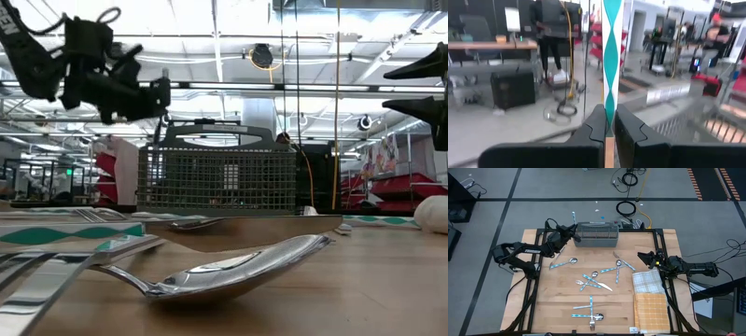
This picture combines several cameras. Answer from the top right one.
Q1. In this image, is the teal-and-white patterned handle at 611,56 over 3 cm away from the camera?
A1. Yes.

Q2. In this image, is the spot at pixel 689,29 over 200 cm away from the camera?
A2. Yes.

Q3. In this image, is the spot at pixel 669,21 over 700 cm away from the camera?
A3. No.

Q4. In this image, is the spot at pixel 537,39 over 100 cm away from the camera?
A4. Yes.

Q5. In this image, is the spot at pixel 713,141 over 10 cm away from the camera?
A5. Yes.

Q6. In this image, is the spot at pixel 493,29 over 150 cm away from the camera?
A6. Yes.

